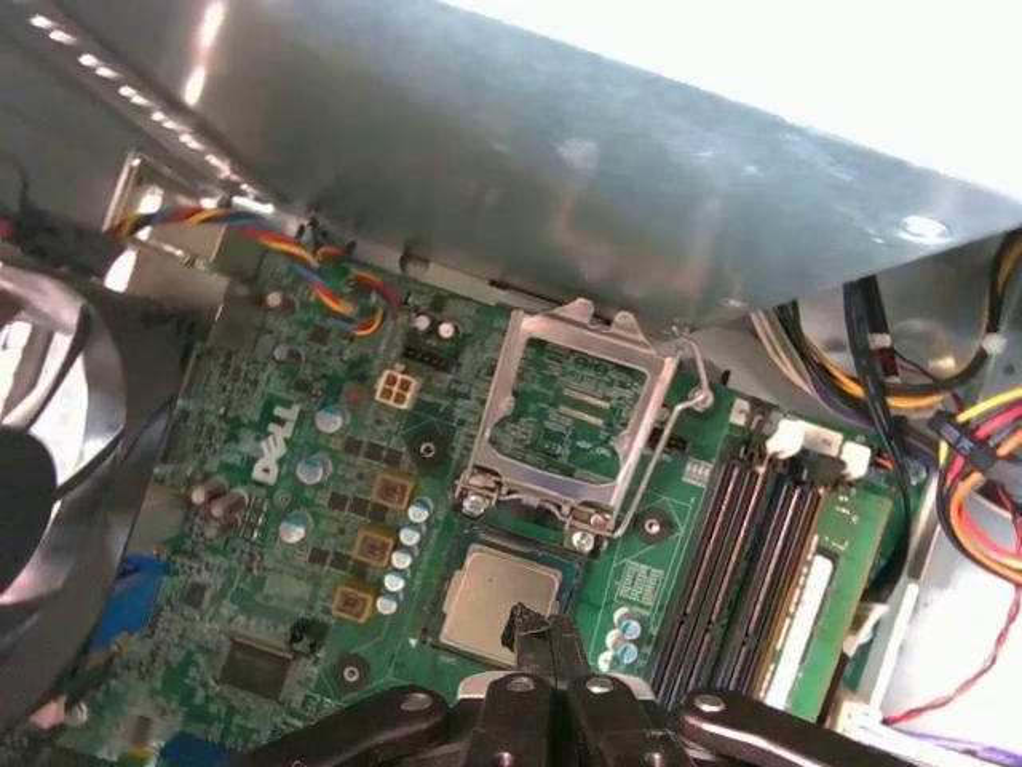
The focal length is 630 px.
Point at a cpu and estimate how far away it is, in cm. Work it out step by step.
Location: (492, 608)
Endpoints: (482, 656), (515, 556)
Apparent size = sqrt((515 - 482)**2 + (656 - 556)**2) = 105 px
Physical size ~ 3.3 cm
Depth = focal length * physical size / apparent size = 630 * 3.3 / 105 = 19.8 cm
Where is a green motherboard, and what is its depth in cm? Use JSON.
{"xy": [272, 528], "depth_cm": 20.0}
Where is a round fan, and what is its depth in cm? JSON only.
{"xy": [56, 480], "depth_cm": 11.9}
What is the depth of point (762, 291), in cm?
11.9
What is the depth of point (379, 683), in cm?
20.0
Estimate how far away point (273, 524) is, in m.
0.200
